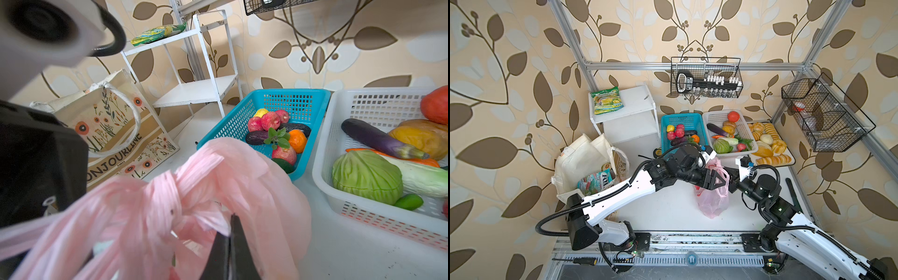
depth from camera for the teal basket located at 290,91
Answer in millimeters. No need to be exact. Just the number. 524
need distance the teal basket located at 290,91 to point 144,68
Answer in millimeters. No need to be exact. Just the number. 614
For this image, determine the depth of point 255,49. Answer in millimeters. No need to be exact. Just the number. 603
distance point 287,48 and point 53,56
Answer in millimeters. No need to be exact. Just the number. 586
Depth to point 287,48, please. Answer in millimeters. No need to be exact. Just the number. 532
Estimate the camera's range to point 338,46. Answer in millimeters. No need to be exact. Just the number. 446
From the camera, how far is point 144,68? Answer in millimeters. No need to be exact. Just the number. 684
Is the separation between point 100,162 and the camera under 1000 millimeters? Yes
